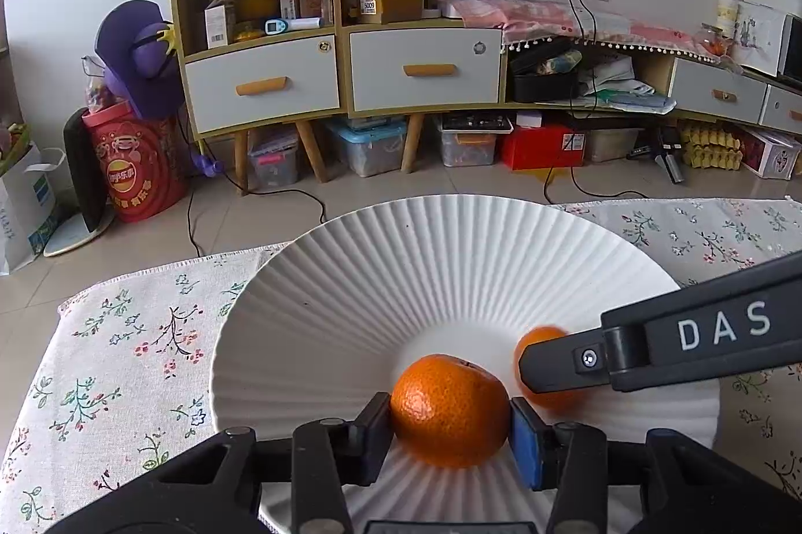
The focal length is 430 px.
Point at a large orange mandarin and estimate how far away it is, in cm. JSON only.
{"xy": [451, 417], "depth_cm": 12.7}
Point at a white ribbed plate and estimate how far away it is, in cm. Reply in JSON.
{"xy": [390, 284], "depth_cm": 21.9}
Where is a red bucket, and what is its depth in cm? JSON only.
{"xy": [136, 151], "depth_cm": 83.9}
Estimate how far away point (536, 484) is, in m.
0.100
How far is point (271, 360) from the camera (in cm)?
16.6
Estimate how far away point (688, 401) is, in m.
0.144
